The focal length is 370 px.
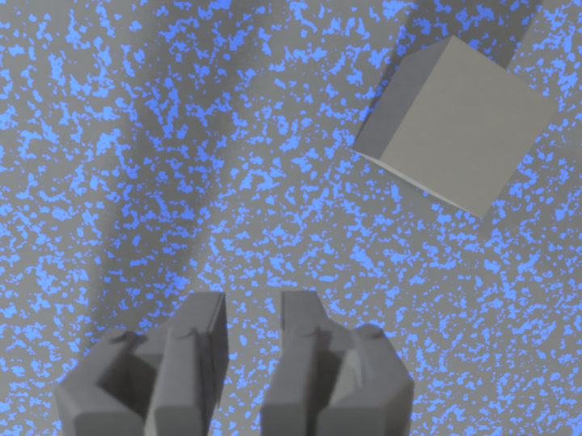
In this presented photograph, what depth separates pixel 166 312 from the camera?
0.235m

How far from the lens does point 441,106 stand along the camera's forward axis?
0.155 meters

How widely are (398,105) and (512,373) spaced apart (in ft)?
0.714

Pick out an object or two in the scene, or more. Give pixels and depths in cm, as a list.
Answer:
- cube [454, 124]: 15.7 cm

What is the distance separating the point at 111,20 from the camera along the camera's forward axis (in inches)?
7.48

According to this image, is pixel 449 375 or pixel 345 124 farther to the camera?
pixel 449 375

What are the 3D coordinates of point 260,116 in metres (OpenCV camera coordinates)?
(-0.017, -0.057, 0.207)

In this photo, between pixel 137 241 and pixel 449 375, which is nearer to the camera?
pixel 137 241

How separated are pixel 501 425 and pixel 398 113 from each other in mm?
256

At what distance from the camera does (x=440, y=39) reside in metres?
0.201

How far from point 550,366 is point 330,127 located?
0.769ft

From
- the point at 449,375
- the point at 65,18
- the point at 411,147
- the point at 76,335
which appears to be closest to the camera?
the point at 411,147

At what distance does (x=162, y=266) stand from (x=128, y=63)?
4.61 inches

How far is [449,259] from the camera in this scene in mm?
236

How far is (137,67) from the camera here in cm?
19.6

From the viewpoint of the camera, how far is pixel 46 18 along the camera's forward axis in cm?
18.8

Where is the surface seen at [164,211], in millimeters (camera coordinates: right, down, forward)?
(-75, -4, 218)

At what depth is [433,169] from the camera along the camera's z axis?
0.530 ft
